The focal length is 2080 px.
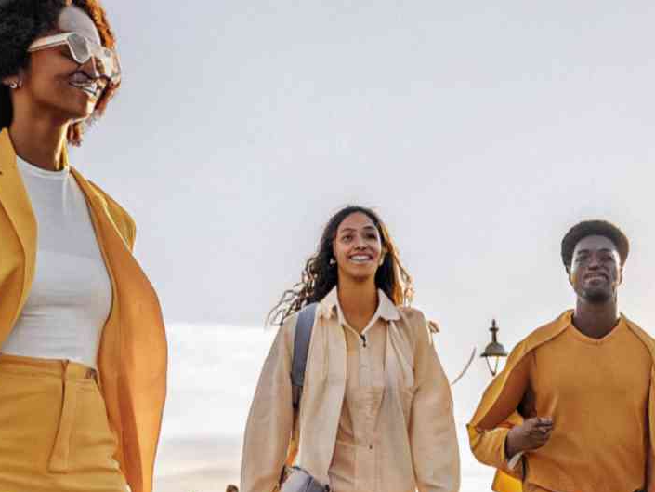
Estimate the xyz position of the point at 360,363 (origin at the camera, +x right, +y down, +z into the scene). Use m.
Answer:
(0.16, 0.57, 10.15)

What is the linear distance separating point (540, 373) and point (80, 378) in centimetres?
634

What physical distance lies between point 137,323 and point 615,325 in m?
6.27

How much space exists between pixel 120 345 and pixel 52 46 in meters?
0.87

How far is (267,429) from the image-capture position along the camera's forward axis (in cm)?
1010

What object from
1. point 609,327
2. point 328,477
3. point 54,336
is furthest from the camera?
point 609,327

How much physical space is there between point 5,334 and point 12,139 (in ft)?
2.35

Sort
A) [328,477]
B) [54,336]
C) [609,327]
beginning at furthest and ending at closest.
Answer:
[609,327], [328,477], [54,336]

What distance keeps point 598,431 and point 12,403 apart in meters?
6.35

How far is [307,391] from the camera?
33.0 feet

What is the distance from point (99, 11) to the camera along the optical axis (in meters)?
6.13

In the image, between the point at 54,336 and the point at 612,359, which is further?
the point at 612,359

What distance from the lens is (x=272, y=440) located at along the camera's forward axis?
10060 millimetres

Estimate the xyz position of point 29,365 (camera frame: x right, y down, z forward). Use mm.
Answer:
(-784, 313, 5460)

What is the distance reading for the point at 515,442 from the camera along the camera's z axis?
1115 centimetres

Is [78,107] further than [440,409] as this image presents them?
No

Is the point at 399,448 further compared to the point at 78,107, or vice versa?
the point at 399,448

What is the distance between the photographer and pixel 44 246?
5.62m

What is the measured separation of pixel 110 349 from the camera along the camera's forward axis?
18.8 feet

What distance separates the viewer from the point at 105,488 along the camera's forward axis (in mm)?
5558

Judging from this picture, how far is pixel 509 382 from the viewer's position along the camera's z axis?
461 inches

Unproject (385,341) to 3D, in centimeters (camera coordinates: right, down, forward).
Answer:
(29, 47, 1031)

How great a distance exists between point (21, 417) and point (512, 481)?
6.85m
